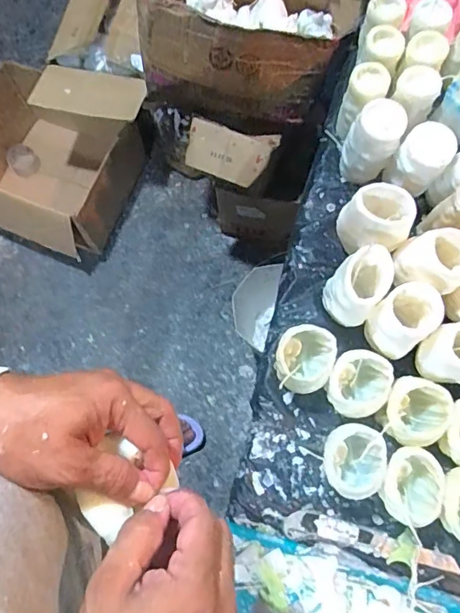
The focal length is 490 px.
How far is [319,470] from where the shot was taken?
59.5 centimetres

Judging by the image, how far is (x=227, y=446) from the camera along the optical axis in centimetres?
124.3

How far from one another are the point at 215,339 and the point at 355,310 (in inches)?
31.21

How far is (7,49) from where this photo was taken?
1.67 metres

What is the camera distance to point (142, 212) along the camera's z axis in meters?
1.45

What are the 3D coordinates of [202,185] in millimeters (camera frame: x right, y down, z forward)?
(-82, -370, 1490)

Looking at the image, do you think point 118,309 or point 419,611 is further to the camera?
point 118,309

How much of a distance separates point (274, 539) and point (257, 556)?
29 mm

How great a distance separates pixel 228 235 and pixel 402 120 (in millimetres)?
841

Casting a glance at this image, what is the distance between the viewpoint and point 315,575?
0.55 m

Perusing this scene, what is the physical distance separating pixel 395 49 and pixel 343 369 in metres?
0.43

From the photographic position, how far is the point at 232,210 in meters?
1.39

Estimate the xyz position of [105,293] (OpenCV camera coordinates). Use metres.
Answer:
(-0.350, -0.035, 1.374)

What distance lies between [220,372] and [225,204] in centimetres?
46.0

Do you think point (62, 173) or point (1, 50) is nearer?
point (62, 173)

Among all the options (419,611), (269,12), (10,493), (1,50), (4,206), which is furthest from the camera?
(1,50)

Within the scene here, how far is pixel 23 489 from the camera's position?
29.2 centimetres

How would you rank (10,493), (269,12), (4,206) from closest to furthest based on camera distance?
(10,493)
(269,12)
(4,206)

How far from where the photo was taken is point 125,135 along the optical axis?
1.30 metres

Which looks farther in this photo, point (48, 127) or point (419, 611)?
point (48, 127)

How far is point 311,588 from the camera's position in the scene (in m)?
0.55

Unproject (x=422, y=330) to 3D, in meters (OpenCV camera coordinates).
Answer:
(0.222, 0.027, 0.563)

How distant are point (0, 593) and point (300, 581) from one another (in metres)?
0.41
